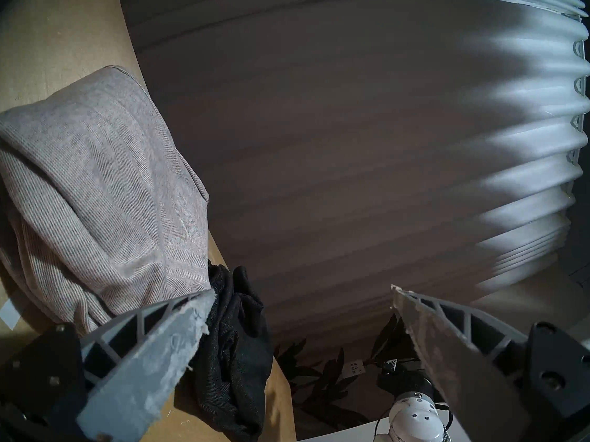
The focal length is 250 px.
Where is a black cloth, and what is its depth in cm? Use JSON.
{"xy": [233, 365], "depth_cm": 32.9}
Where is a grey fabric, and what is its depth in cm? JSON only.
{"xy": [88, 190], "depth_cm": 12.2}
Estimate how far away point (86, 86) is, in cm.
15.5
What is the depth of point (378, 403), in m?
1.27
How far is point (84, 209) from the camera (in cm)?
12.0
